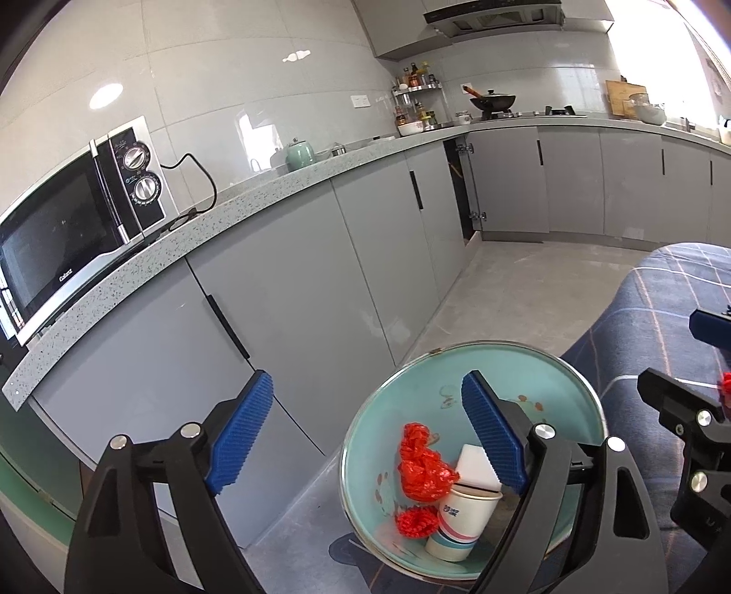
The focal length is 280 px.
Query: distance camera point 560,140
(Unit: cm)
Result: 110.7 cm.
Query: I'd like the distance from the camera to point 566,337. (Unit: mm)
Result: 929 mm.
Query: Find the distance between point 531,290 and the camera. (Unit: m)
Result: 1.231 m.
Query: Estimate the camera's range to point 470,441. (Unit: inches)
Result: 13.1 in.
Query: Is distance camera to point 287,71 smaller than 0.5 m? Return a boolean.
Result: False
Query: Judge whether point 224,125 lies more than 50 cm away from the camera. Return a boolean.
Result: True
